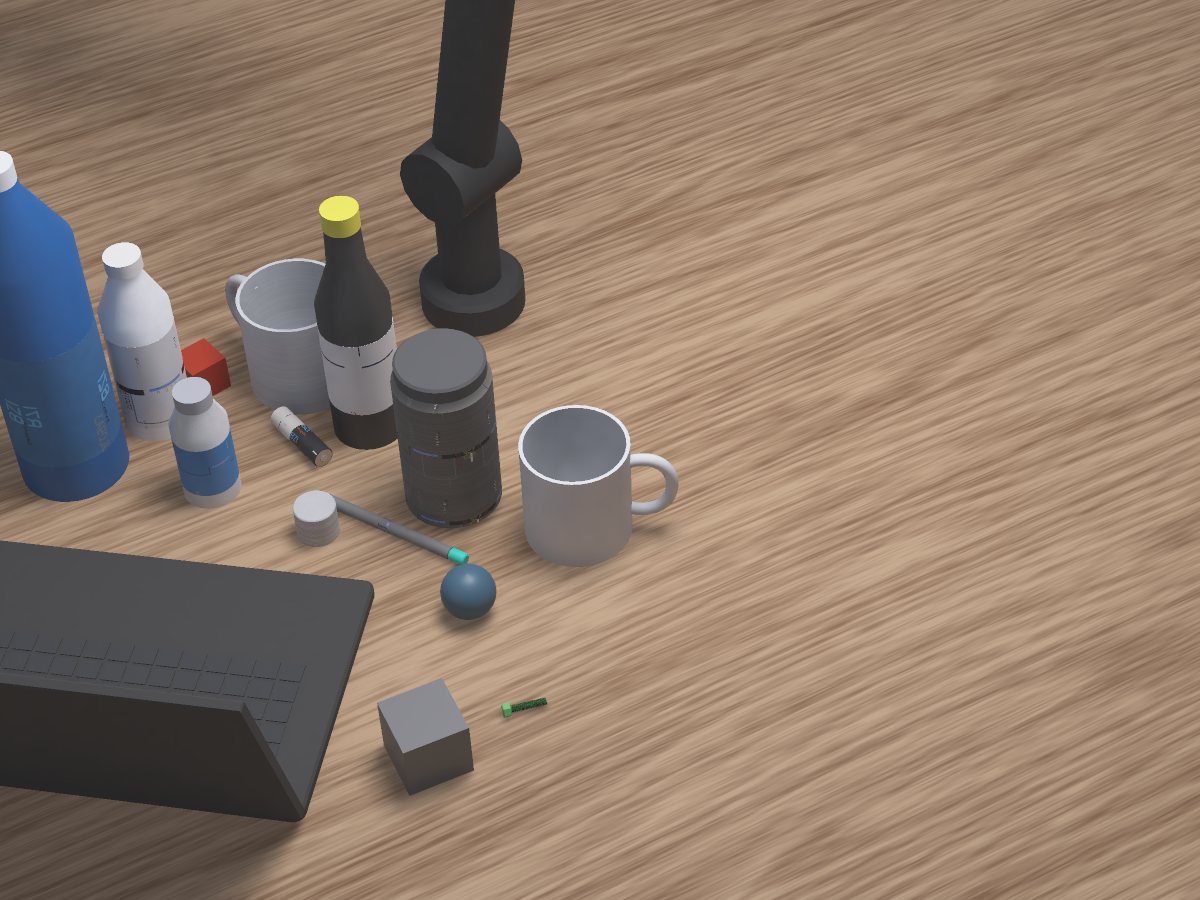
Tell me the distance from the viewpoint to the jar at pixel (446,428).
Answer:
Roughly 5.5 feet.
Let me check the distance from the surface at (53,642) to the bottle at pixel (140,343).
Answer:
Roughly 0.8 feet.
need distance the jar at pixel (446,428) to the surface at (429,82)
Answer:
Roughly 2.0 feet.
From where this photo was taken, how far away is the bottle at pixel (140,343)?
Answer:
Roughly 5.8 feet.
Camera-to-cylinder at pixel (316,518) range?
Answer:
Roughly 5.7 feet.
So how far is the surface at (322,280) from the surface at (51,412)?
Answer:
Roughly 0.8 feet.
Check whether the distance from the camera to the surface at (51,412) exceeds 2.4 feet. Answer yes or no.
Answer:
Yes.
